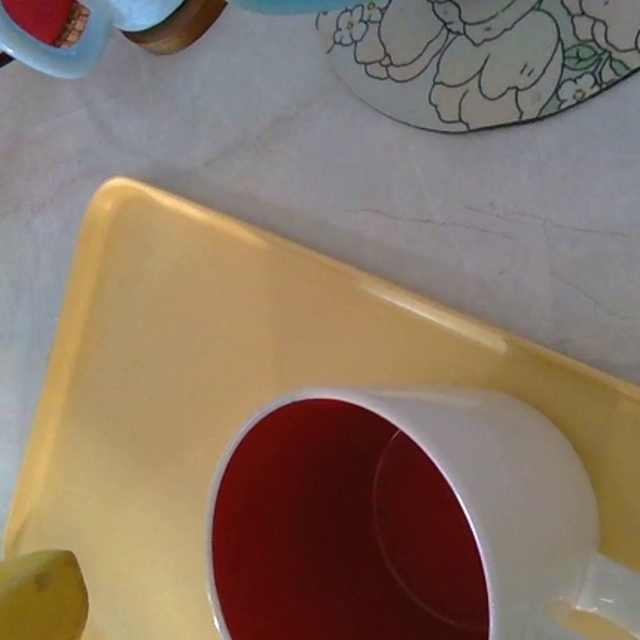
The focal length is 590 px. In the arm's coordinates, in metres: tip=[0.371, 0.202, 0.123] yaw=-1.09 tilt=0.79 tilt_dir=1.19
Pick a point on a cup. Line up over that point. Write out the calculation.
Cup: pixel (404, 557)
Spot straight below the gripper: (560, 501)
Offset right in the picture ~ -0.053 m
Offset up in the picture ~ -0.022 m
Picture right, in the arm's axes = (cos(yaw), sin(yaw)) = (cos(-1.09), sin(-1.09)) = (0.462, -0.887)
Picture up, in the arm's axes = (-sin(yaw), cos(yaw)) = (0.887, 0.462)
Move = offset right * picture right + offset up * picture up = -0.053 * (0.462, -0.887) + (-0.022) * (0.887, 0.462) = (-0.044, 0.037) m
Target = tip + move = (0.371, 0.202) + (-0.044, 0.037) = (0.327, 0.239) m
Distance to move = sqrt((-0.044)**2 + 0.037**2) = 0.057 m
Already lined up (within 0.02 m)? 0.057 >= 0.02, so no
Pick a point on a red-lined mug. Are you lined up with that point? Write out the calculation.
Red-lined mug: pixel (43, 26)
Spot straight below the gripper: (560, 501)
Offset right in the picture ~ -0.290 m
Offset up in the picture ~ 0.268 m
Picture right, in the arm's axes = (cos(yaw), sin(yaw)) = (cos(-1.09), sin(-1.09)) = (0.462, -0.887)
Picture up, in the arm's axes = (-sin(yaw), cos(yaw)) = (0.887, 0.462)
Move = offset right * picture right + offset up * picture up = -0.290 * (0.462, -0.887) + 0.268 * (0.887, 0.462) = (0.104, 0.381) m
Target = tip + move = (0.371, 0.202) + (0.104, 0.381) = (0.475, 0.583) m
Distance to move = sqrt(0.104**2 + 0.381**2) = 0.395 m
Lined up (within 0.02 m)? 0.395 >= 0.02, so no
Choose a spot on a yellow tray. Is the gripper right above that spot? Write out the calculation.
Yellow tray: pixel (198, 316)
Spot straight below the gripper: (560, 501)
Offset right in the picture ~ -0.171 m
Offset up in the picture ~ 0.078 m
Picture right, in the arm's axes = (cos(yaw), sin(yaw)) = (cos(-1.09), sin(-1.09)) = (0.462, -0.887)
Picture up, in the arm's axes = (-sin(yaw), cos(yaw)) = (0.887, 0.462)
Move = offset right * picture right + offset up * picture up = -0.171 * (0.462, -0.887) + 0.078 * (0.887, 0.462) = (-0.010, 0.188) m
Target = tip + move = (0.371, 0.202) + (-0.010, 0.188) = (0.361, 0.390) m
Distance to move = sqrt((-0.010)**2 + 0.188**2) = 0.188 m
Lined up (within 0.02 m)? 0.188 >= 0.02, so no
